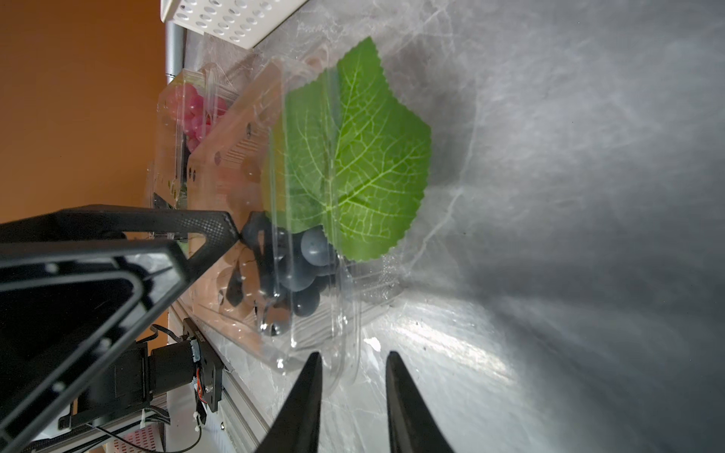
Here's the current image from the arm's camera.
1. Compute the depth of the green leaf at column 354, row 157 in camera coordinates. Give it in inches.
Approximately 3.6 in
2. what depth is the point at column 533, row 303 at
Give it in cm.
Approximately 10.2 cm
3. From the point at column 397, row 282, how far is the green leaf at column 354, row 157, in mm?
Approximately 84 mm
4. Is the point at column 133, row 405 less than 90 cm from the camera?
Yep
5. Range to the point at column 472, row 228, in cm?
Approximately 12.0 cm
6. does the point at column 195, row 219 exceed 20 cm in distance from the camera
Nope
